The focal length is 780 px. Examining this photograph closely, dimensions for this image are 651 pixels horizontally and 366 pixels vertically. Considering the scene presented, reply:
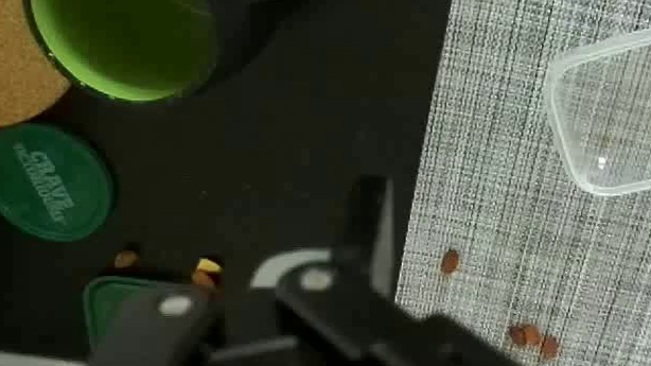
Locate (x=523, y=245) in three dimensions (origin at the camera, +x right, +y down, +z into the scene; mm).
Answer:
(126, 40, 487)

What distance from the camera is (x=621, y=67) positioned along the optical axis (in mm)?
413

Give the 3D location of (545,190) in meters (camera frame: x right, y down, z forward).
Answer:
(0.134, 0.005, 0.464)

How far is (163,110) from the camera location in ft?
1.648

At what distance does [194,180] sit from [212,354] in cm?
41.9

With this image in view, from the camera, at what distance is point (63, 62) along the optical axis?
0.374m

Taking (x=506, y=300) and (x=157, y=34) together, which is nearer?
(x=157, y=34)

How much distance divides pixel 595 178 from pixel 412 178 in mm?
114

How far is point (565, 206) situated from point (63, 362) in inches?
15.70

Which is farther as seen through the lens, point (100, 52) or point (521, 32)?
point (521, 32)

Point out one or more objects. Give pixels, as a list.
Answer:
- clear plastic box (636, 112)

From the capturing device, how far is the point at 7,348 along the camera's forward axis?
64.2cm

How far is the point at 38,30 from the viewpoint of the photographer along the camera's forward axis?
0.367 metres

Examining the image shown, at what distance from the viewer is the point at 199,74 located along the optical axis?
1.197 ft

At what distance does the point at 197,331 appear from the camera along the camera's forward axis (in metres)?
0.107

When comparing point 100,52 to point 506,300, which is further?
point 506,300

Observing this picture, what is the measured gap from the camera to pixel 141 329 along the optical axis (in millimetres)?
108
